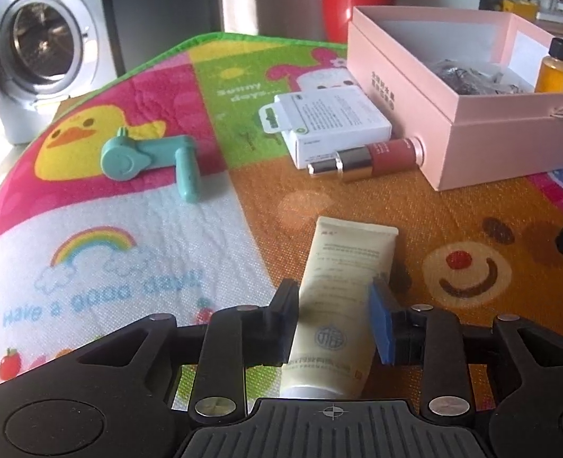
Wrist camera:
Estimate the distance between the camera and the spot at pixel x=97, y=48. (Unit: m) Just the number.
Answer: 1.104
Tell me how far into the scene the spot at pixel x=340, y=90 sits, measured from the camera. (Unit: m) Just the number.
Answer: 0.296
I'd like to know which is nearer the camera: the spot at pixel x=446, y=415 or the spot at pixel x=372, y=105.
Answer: spot at pixel x=446, y=415
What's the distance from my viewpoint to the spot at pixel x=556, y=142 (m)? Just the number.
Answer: 0.228
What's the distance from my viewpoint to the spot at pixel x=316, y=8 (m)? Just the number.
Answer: 1.250
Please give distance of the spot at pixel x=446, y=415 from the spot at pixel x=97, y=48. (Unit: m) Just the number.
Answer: 1.371
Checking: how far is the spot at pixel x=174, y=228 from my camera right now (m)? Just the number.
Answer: 0.234
